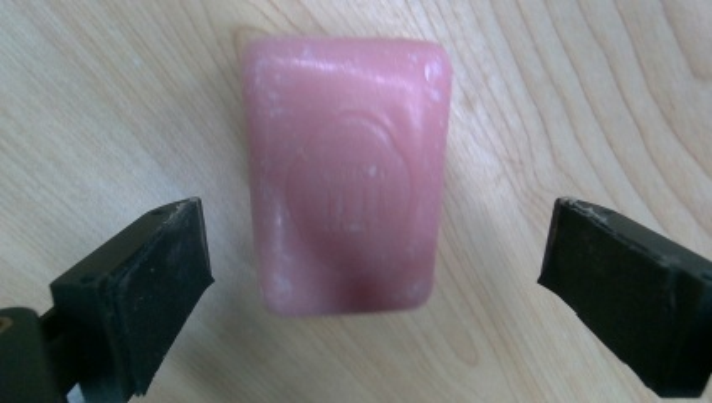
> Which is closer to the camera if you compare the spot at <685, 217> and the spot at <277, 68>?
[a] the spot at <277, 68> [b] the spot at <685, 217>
[a]
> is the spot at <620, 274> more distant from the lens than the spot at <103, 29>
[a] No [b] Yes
[a]
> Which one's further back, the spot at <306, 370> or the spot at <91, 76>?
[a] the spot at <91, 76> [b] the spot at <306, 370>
[b]
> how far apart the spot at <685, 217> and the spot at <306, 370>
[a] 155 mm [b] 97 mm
[a]
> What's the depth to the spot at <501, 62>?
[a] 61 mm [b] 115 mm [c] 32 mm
[b]
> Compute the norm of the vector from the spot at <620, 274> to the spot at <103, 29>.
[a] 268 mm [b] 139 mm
[b]
